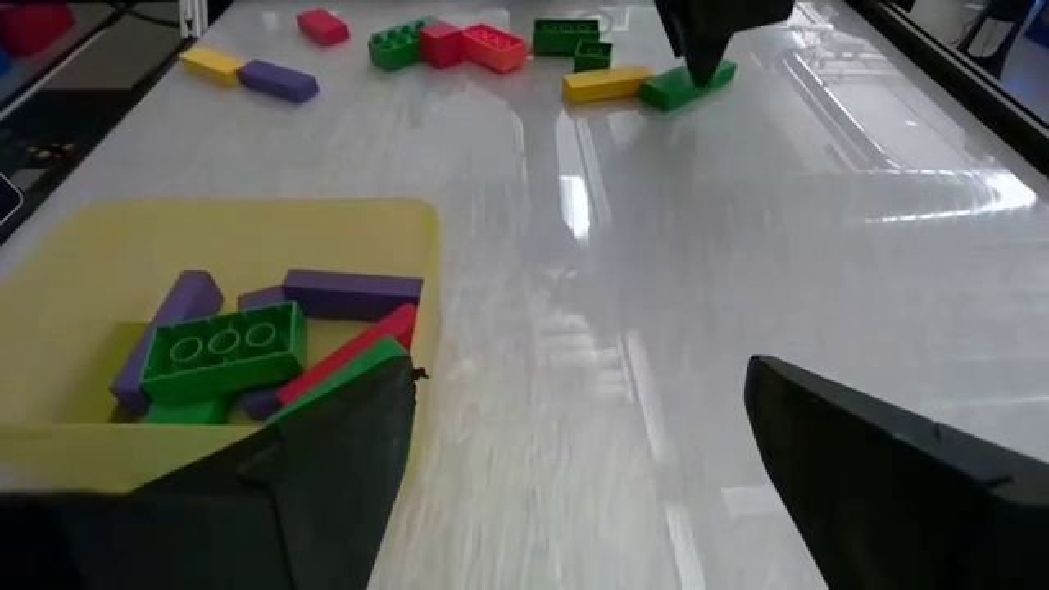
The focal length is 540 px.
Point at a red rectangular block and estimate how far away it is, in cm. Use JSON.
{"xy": [494, 48], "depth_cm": 49.4}
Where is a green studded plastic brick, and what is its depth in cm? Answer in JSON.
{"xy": [220, 354], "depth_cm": 24.3}
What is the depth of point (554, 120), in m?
0.454
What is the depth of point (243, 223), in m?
0.278
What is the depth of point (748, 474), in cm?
24.6
